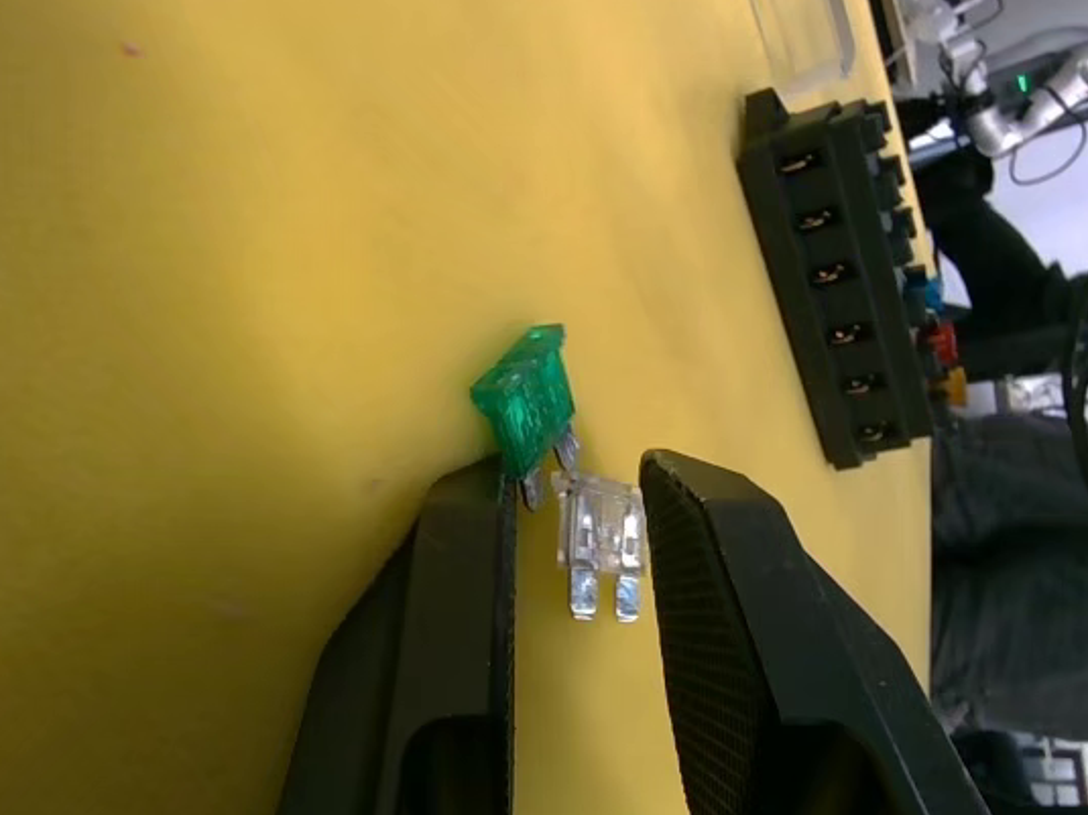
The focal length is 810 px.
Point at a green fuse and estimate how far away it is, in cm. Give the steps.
Pixel: (527, 391)
Endpoints: (515, 342), (536, 507)
Size in the image = √((536 − 515)² + (507 − 342)²) = 166 px
Physical size ≈ 2.1 cm
Distance from the camera = focal length × physical size / size in the image = 810 × 2.1 / 166 = 10.2 cm
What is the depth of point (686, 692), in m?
0.079
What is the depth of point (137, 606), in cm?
6.1
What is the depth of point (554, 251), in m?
0.120
